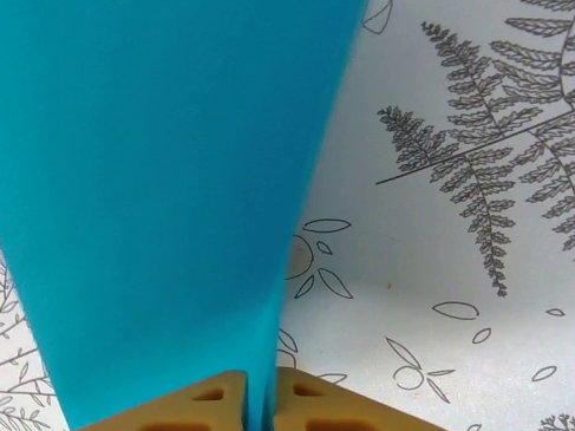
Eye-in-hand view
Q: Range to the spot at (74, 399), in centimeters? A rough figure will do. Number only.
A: 14
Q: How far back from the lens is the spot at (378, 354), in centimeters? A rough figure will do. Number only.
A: 12
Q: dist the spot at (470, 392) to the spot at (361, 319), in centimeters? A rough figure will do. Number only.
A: 3
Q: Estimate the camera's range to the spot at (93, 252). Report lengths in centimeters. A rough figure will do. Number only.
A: 12
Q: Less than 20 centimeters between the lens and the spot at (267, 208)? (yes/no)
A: Yes
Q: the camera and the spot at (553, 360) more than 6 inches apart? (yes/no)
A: No
